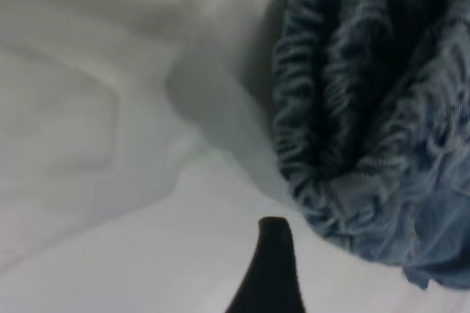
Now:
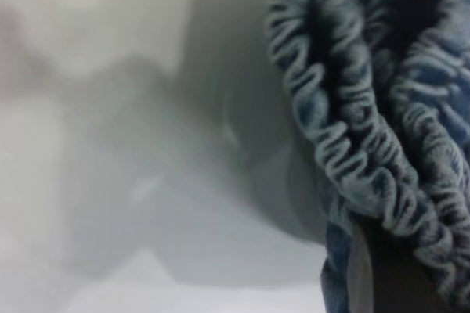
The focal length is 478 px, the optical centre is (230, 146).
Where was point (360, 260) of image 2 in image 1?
on the gripper
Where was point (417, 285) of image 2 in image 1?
on the gripper
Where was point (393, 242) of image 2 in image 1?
on the gripper
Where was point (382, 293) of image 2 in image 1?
on the gripper
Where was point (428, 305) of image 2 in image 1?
on the gripper
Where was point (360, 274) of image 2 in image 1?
on the gripper
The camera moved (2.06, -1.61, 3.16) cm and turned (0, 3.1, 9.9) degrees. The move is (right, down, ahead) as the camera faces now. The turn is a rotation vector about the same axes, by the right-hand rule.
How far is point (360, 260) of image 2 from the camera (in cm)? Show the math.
Match in image 1: it moves with the camera, so can't triangulate
Depth by eye: about 11.4 cm
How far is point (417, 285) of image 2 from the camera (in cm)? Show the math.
Match in image 1: it moves with the camera, so can't triangulate
Depth by eye: about 9.8 cm
